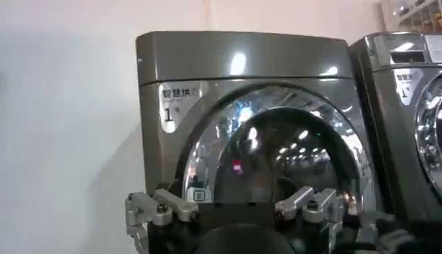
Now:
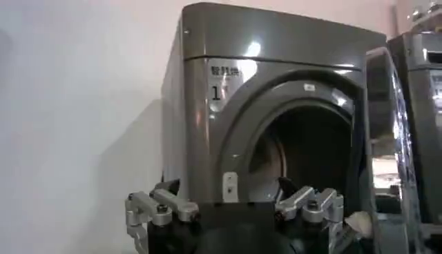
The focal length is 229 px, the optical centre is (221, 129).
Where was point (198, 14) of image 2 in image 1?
[149, 43]
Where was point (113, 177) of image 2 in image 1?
[104, 196]
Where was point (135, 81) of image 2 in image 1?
[121, 103]
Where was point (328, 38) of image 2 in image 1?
[282, 50]
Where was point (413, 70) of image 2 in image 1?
[377, 71]
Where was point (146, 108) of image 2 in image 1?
[133, 128]
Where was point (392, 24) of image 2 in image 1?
[379, 20]
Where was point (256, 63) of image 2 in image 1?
[208, 82]
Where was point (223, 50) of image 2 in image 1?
[175, 74]
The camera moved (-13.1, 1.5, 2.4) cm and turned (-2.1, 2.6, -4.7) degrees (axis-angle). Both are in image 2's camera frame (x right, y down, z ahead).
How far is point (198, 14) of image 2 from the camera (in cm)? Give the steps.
In image 1: (149, 43)
Lens distortion: small
Without the rotation = (149, 43) rotated by (2.1, -2.6, 4.7) degrees = (144, 26)
Parallax in x = 144 − 198 = -54 px
Pixels from centre = 144 − 221 = -77 px
Depth = (focal length × move right − pixels from centre × move ahead) ÷ parallax = (229 × (-13.1) − (-77) × 2.4) ÷ (-54) = (-2999.9 − (-184.8)) ÷ (-54) = -2815.1 ÷ (-54) = 52.1 cm
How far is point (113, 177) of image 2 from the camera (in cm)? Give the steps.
In image 1: (104, 196)
Lens distortion: small
Without the rotation = (104, 196) rotated by (2.1, -2.6, 4.7) degrees = (87, 178)
Parallax in x = 87 − 113 = -26 px
Pixels from centre = 87 − 221 = -134 px
Depth = (focal length × move right − pixels from centre × move ahead) ÷ parallax = (229 × (-13.1) − (-134) × 2.4) ÷ (-26) = (-2999.9 − (-321.6)) ÷ (-26) = -2678.3 ÷ (-26) = 103.0 cm
